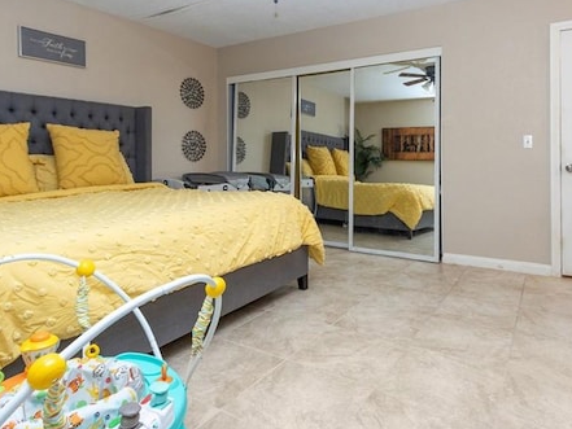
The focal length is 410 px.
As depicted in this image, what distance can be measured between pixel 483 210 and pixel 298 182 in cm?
198

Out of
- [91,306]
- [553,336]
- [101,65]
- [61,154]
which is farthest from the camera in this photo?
[101,65]

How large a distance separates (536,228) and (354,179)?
1715 mm

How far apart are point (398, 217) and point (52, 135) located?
307 centimetres

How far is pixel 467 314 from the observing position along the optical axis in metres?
2.40

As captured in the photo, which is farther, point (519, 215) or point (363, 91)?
point (363, 91)

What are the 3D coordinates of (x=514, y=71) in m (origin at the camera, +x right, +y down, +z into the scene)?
(1.87, -1.17, 3.18)

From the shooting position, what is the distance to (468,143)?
345 centimetres

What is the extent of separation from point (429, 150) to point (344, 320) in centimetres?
206

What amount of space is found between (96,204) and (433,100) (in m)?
2.90

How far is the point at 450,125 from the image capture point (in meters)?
3.53

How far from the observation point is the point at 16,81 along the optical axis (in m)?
3.24

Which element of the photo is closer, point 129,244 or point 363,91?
point 129,244

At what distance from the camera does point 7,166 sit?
2.63 metres

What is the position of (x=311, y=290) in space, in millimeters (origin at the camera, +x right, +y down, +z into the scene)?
(190, 539, 2903)

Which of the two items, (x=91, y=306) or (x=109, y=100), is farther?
(x=109, y=100)

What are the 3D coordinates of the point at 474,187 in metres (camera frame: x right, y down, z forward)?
(1.64, -0.24, 3.45)

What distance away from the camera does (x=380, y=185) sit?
13.3ft

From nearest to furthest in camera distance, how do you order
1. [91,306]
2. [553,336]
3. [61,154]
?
1. [91,306]
2. [553,336]
3. [61,154]

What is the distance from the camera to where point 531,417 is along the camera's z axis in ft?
4.69

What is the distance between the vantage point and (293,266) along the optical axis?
9.03 feet

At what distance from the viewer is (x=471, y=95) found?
11.1 ft

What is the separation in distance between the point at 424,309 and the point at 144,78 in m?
3.44
